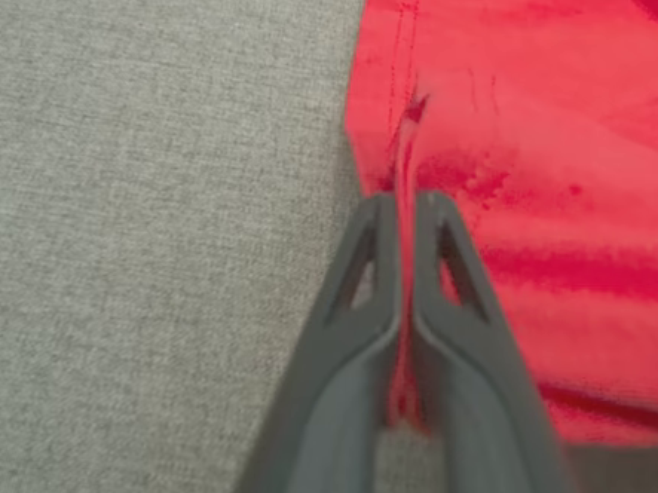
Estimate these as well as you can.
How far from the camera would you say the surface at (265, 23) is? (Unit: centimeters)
22.1 centimeters
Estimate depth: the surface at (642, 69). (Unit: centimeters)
22.6 centimeters
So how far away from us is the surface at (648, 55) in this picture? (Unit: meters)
0.230 meters
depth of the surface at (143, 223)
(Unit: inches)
6.8 inches
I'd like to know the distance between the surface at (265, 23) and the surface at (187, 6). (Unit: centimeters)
2.4 centimeters
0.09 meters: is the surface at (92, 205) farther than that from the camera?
yes
